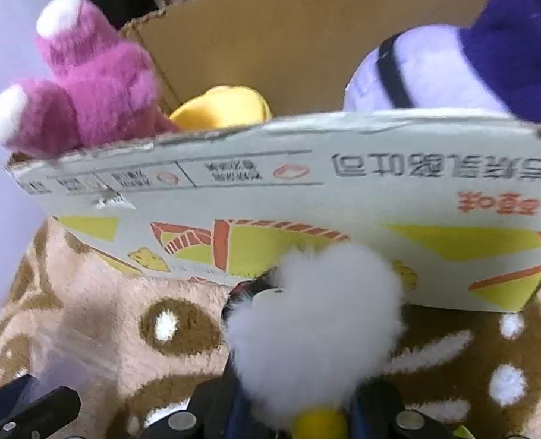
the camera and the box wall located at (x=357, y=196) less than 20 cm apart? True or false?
True
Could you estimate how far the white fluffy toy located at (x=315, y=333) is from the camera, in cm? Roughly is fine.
About 8 cm
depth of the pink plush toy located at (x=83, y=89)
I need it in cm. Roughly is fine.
About 11 cm
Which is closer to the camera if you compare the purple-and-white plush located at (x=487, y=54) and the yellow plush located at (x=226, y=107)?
The purple-and-white plush
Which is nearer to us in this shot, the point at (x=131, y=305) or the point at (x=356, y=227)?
The point at (x=356, y=227)
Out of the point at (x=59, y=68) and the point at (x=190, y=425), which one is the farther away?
The point at (x=59, y=68)
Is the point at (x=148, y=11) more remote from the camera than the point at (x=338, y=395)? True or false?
True
